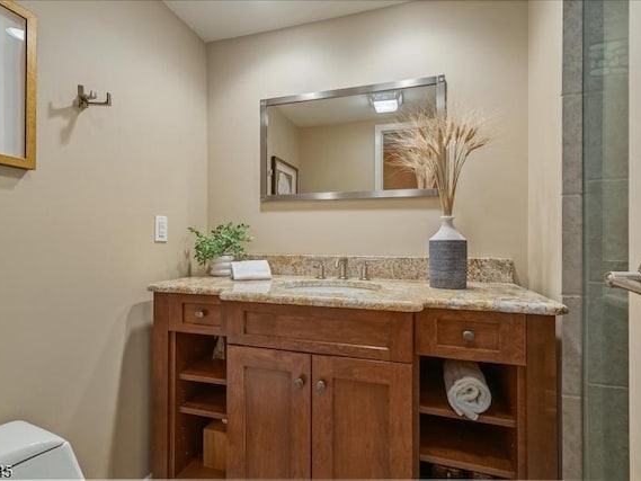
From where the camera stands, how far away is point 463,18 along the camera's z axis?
160 cm

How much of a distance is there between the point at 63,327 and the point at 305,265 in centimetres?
106

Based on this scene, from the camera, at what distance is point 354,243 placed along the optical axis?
1.76 metres

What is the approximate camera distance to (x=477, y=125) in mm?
1380

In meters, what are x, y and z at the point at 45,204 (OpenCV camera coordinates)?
(-0.93, -0.12, 1.11)

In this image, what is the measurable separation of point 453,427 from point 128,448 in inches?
53.1

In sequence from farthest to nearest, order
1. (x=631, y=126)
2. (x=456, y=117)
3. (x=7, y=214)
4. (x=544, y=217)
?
(x=456, y=117)
(x=544, y=217)
(x=7, y=214)
(x=631, y=126)

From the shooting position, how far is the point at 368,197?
5.64 ft

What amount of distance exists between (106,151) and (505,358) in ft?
5.38

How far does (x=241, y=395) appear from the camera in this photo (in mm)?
1254

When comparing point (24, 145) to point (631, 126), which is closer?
point (631, 126)

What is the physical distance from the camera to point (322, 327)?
118 cm

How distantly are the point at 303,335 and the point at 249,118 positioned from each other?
1.31 metres

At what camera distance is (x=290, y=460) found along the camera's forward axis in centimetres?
120

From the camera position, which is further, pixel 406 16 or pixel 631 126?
pixel 406 16

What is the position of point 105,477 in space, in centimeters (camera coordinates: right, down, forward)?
(-85, 94, 131)

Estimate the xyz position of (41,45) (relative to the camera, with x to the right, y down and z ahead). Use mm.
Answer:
(-931, -649, 1099)

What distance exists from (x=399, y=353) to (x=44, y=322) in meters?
1.19

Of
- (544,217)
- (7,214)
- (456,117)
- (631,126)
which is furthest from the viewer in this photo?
(456,117)

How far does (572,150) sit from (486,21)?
2.82 feet

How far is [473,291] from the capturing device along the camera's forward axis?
129cm

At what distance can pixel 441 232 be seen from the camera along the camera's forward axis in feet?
4.47

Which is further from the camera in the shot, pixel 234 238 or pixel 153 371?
pixel 234 238
